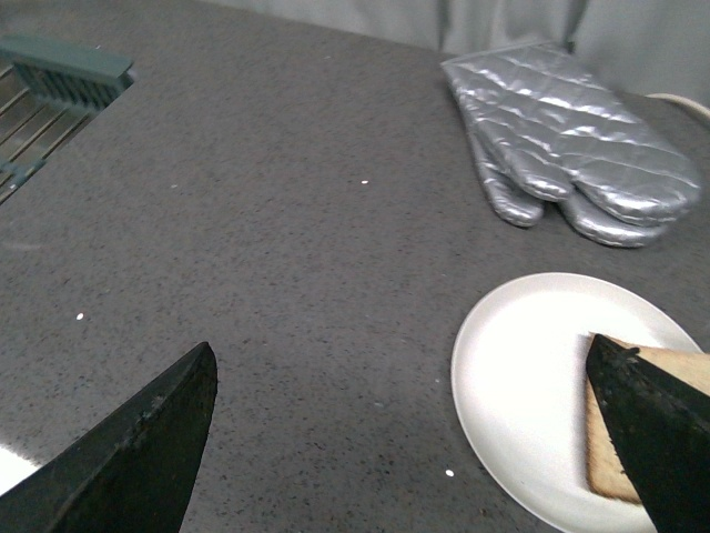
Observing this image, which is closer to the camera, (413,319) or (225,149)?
(413,319)

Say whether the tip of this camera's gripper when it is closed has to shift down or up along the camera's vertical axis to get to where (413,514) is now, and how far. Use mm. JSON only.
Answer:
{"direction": "down", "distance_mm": 132}

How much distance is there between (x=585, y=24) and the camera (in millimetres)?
474

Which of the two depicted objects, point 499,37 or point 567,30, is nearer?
point 567,30

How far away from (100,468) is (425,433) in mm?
265

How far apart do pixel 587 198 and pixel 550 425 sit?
8.06 inches

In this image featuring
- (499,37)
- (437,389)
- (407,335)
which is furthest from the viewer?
(499,37)

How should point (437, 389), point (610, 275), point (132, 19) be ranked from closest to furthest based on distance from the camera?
point (437, 389)
point (610, 275)
point (132, 19)

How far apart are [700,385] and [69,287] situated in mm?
481

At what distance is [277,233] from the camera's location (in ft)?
1.307

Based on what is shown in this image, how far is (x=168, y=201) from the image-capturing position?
0.422 metres

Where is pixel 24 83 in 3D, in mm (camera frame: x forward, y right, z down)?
(550, -413, -237)

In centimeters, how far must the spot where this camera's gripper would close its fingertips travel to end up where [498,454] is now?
22.9

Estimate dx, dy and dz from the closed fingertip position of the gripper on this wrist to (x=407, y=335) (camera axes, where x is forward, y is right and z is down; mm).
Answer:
(240, 31, 30)

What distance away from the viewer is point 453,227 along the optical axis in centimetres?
40.2

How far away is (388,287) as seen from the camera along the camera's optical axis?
1.201 feet

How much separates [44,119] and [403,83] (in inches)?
16.61

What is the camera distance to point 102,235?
40.1cm

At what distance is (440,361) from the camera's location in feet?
1.085

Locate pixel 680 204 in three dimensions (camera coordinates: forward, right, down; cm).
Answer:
(35.6, 26.5, -5.5)

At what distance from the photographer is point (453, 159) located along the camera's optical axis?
1.483 ft

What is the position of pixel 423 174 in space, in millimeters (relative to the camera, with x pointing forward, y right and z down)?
(440, 68, -97)

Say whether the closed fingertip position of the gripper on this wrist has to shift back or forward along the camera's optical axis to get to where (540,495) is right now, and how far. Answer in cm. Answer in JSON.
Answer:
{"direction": "forward", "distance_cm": 17.5}

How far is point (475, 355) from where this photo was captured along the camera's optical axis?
33.0cm

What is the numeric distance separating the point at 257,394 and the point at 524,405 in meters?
0.189

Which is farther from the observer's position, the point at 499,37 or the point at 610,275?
the point at 499,37

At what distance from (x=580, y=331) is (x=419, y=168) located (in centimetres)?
21.3
